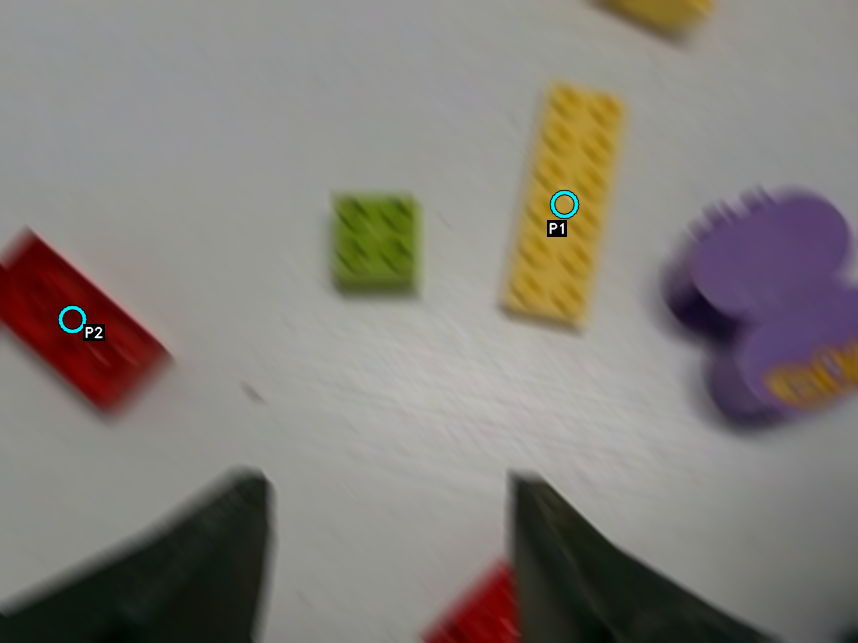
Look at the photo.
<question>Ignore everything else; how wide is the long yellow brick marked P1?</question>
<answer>Roughly 3cm.</answer>
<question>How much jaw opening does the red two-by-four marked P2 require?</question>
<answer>The red two-by-four marked P2: about 3cm.</answer>
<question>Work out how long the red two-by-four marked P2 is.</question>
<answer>It's about 7cm long.</answer>
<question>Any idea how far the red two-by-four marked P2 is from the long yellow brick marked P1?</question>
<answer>Somewhere around 19cm.</answer>
